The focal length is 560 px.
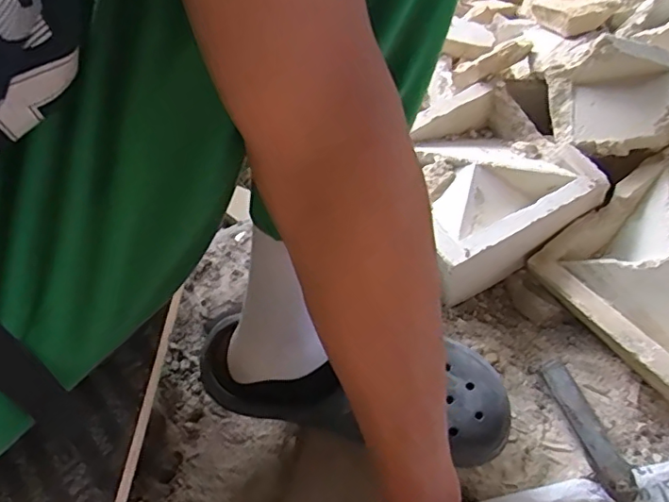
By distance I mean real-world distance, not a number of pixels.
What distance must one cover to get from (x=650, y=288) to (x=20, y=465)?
0.568 meters

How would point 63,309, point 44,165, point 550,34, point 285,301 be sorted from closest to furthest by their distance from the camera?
point 44,165, point 63,309, point 285,301, point 550,34

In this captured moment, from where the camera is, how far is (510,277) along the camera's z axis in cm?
63.1

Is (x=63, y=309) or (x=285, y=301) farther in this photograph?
(x=285, y=301)

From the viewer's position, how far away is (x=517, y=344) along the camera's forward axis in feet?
1.940

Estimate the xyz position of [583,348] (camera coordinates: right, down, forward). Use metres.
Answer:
(0.259, 0.102, 0.578)

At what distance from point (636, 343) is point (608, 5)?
43.4cm

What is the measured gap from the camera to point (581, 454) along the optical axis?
1.639ft

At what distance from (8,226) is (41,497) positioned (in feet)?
0.708

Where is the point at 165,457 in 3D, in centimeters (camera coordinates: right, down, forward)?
(-16.1, 19.7, 53.5)

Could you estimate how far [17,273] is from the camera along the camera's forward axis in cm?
30.1

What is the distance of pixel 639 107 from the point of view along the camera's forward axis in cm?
59.2

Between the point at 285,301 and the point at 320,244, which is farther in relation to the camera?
the point at 285,301

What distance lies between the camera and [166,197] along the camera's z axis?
315 mm

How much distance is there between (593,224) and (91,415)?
0.524m

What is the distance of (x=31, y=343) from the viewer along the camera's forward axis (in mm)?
322

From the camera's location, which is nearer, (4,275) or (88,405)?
(4,275)

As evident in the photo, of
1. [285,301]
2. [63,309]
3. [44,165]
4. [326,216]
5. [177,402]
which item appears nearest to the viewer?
[326,216]

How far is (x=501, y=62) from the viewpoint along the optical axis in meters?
0.673

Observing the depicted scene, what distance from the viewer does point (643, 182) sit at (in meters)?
0.588

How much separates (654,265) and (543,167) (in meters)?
0.150

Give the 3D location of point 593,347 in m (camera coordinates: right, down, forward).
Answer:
(0.269, 0.101, 0.578)

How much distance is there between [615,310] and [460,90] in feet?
1.066
